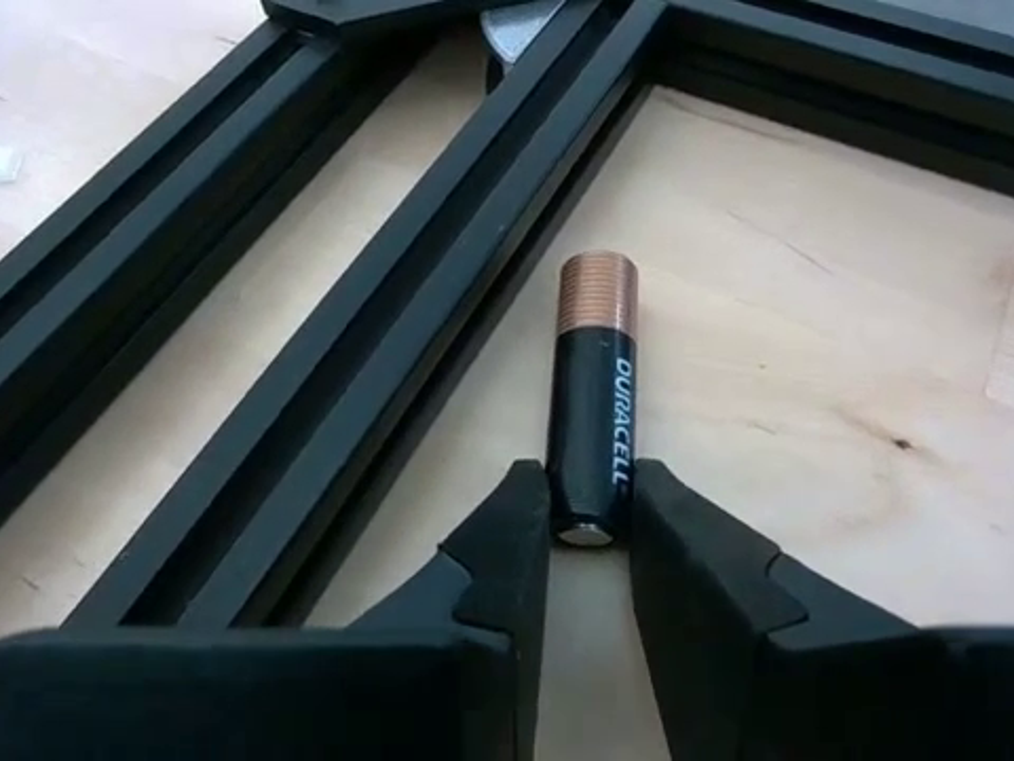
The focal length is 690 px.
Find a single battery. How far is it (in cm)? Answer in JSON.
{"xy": [594, 398], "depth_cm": 9.9}
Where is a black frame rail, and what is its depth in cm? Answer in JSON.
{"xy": [368, 362], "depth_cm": 9.7}
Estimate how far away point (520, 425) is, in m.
0.11
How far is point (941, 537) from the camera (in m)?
0.10
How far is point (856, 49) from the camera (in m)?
0.12
